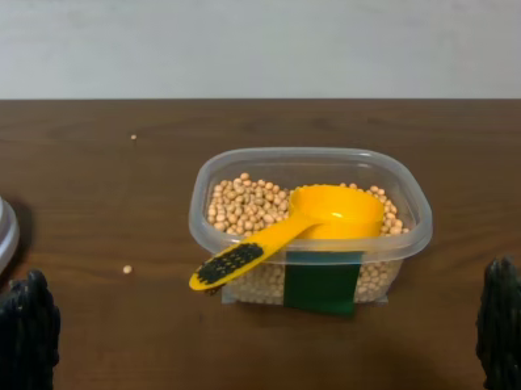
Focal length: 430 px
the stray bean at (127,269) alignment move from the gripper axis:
left: 103 mm / down: 142 mm
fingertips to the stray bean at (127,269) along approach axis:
194 mm
